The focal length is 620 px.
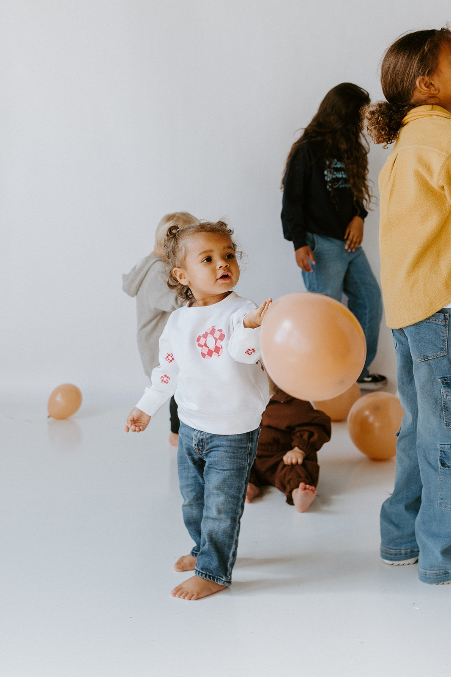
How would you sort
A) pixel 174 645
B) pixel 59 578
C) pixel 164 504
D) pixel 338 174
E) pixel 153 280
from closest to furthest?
pixel 174 645, pixel 59 578, pixel 164 504, pixel 153 280, pixel 338 174

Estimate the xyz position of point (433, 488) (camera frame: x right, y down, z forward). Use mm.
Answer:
(479, 345, 1426)

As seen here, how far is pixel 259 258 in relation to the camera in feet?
10.9

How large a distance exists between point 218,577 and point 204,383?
466mm

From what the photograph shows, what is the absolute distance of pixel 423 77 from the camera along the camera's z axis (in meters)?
1.37

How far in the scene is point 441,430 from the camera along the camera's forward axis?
1391 mm

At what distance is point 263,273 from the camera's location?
11.0 feet

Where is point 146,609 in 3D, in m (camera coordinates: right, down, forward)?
(-0.18, 0.61, 1.41)

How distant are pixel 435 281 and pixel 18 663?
1.16 meters

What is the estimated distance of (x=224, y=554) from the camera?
1480 millimetres

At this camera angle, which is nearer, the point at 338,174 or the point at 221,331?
the point at 221,331

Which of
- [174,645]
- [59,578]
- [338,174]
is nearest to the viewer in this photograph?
[174,645]

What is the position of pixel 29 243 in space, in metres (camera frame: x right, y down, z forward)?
(-1.07, -0.52, 3.39)

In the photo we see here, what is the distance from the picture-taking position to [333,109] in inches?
113

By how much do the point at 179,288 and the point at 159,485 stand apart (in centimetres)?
87

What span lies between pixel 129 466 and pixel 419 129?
1.59 meters

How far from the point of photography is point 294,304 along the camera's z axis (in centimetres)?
111

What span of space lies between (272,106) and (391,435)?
185cm

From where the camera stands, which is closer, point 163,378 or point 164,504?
point 163,378

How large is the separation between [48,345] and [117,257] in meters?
0.64

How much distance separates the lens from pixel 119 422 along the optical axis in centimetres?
299

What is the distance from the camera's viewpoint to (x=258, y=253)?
131 inches

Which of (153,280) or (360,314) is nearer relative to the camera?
(153,280)
